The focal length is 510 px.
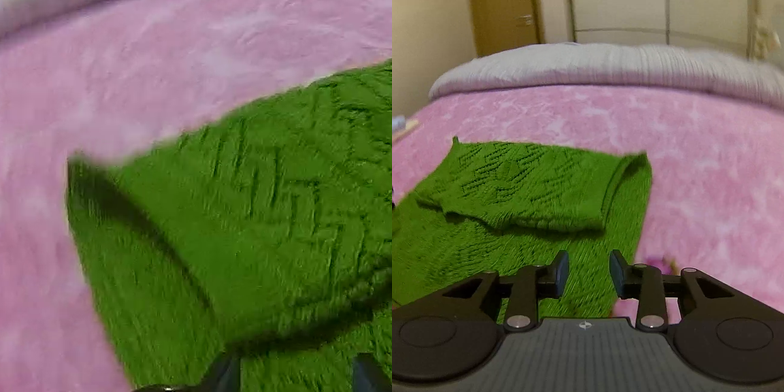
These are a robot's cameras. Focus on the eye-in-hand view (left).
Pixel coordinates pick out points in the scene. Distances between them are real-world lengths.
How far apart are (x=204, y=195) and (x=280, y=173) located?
41 millimetres

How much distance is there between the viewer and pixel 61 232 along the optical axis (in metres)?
0.35

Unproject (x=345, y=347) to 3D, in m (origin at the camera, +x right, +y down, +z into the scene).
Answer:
(0.061, 0.063, 0.199)

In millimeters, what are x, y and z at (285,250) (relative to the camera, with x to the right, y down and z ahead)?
(41, 25, 229)

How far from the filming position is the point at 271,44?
0.53 meters

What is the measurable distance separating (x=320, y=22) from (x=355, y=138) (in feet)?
1.11

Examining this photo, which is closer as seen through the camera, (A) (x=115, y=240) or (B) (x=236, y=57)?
(A) (x=115, y=240)

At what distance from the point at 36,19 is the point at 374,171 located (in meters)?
0.69

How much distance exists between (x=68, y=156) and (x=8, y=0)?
0.47 meters

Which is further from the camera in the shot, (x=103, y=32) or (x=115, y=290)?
(x=103, y=32)

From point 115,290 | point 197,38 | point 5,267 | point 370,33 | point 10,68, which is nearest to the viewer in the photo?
point 115,290

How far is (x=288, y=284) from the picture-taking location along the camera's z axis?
21.4 cm

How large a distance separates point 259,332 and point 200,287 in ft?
0.13

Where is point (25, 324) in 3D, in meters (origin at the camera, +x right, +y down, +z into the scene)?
(-0.103, 0.072, 0.282)

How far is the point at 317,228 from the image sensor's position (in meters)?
0.24

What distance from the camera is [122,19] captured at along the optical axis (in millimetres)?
706

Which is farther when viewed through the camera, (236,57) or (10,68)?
(10,68)

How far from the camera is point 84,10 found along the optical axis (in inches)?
31.26

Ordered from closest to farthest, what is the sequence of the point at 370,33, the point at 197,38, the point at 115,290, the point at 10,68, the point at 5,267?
the point at 115,290 < the point at 5,267 < the point at 370,33 < the point at 197,38 < the point at 10,68

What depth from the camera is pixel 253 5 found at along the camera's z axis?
0.65 m

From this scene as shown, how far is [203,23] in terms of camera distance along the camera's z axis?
0.62 metres

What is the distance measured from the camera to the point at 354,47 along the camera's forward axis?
49.5 cm

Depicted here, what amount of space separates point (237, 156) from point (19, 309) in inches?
6.31
